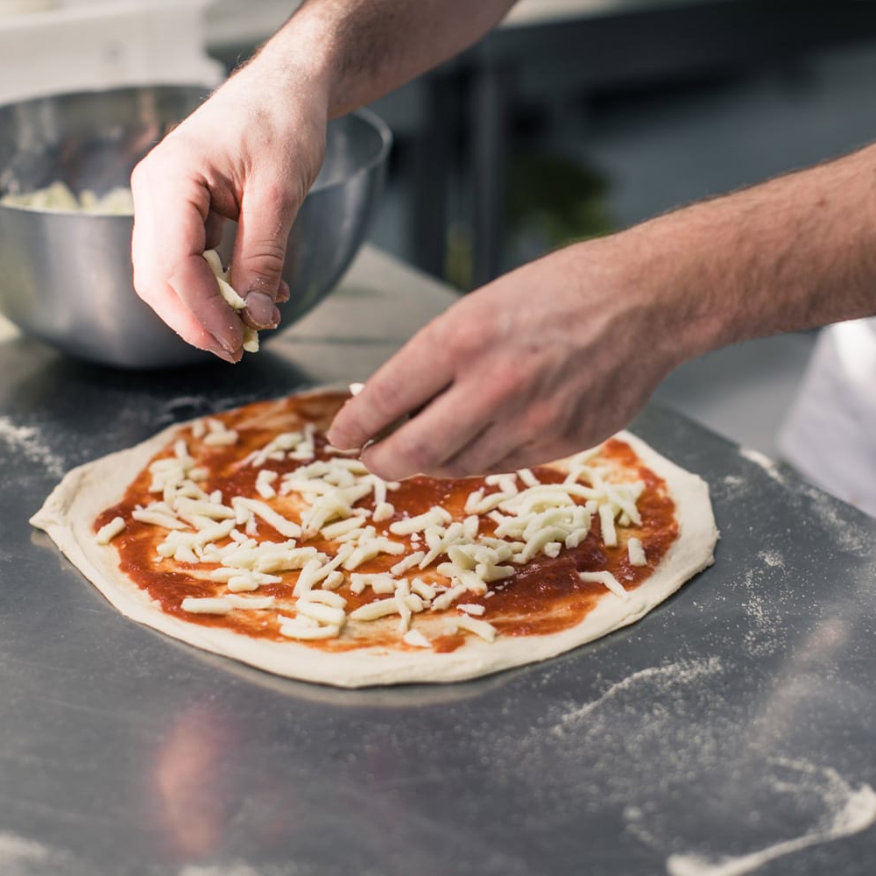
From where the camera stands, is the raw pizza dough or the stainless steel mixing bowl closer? the raw pizza dough
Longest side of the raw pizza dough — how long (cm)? 31.5 cm
